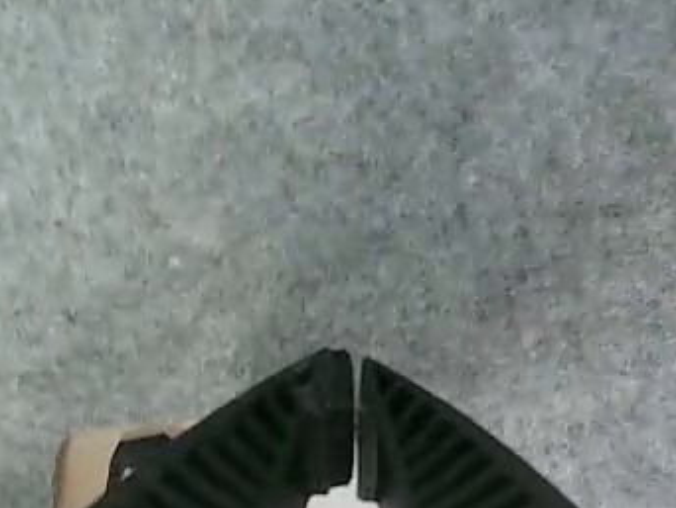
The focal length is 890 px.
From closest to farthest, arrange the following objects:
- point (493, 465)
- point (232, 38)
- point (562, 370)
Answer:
1. point (493, 465)
2. point (232, 38)
3. point (562, 370)

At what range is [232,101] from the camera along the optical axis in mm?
195

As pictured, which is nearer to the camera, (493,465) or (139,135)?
(493,465)

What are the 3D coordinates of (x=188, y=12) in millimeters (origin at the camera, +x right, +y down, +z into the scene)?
(-31, -50, 188)

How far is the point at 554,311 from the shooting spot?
0.213 metres

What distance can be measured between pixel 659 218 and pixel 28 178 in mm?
144

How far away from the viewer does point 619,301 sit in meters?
0.209

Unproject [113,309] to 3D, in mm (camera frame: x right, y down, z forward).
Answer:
(-54, 13, 223)

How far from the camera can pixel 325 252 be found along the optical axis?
0.209 meters

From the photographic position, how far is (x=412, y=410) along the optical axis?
12.2 cm

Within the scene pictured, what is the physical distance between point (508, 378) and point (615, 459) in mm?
38

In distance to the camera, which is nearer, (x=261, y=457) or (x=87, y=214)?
(x=261, y=457)

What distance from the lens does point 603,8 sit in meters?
0.178

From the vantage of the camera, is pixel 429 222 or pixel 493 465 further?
pixel 429 222

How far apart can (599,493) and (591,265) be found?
70 millimetres

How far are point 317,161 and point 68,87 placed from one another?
5.6cm

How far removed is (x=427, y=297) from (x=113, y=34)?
0.091m

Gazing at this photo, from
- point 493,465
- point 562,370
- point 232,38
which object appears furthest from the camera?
point 562,370

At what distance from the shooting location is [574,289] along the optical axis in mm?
209

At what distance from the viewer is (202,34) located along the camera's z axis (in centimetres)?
18.9

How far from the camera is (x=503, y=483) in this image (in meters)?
0.103

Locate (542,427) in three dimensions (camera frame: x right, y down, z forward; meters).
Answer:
(0.053, 0.045, 0.229)
